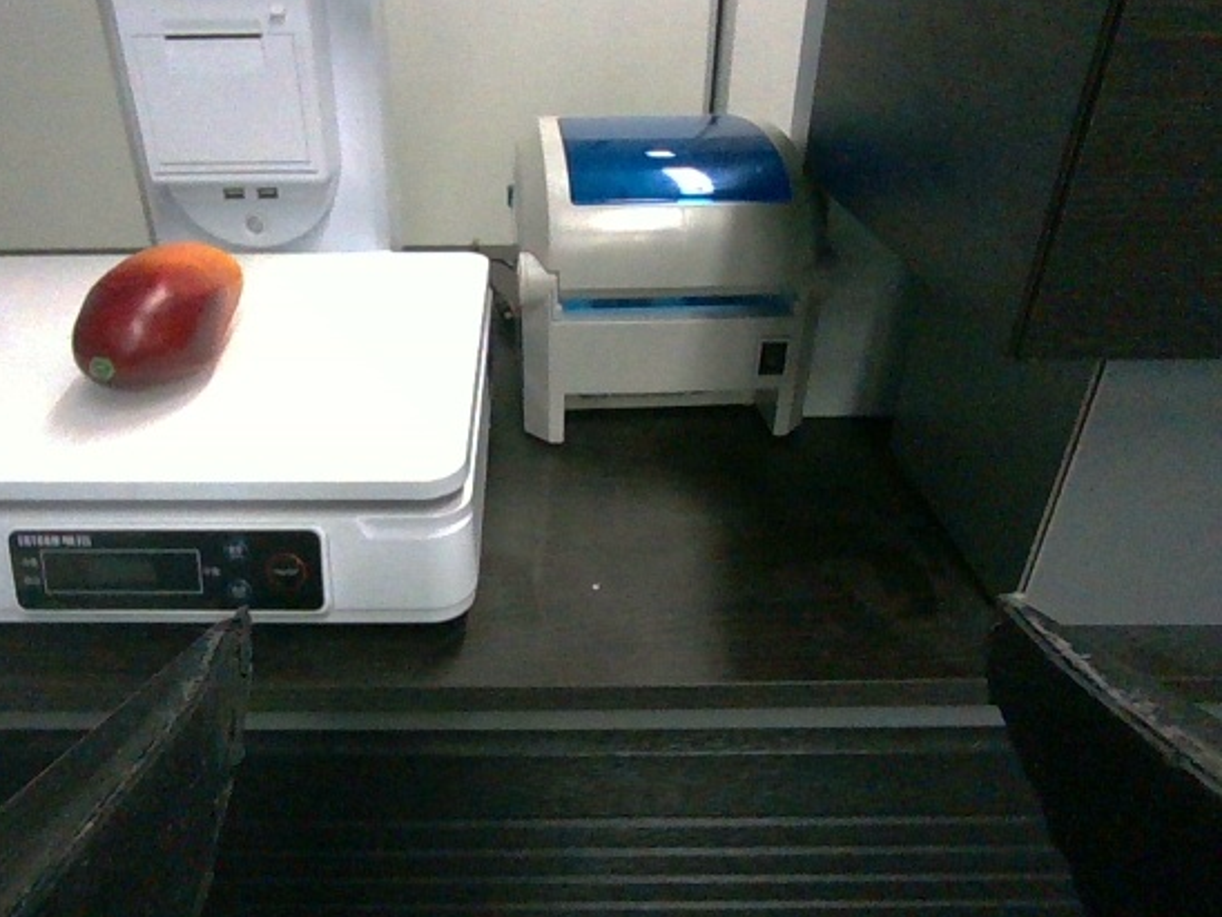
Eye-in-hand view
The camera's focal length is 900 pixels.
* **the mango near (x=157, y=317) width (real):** 7 cm.
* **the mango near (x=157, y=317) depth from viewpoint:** 40 cm.
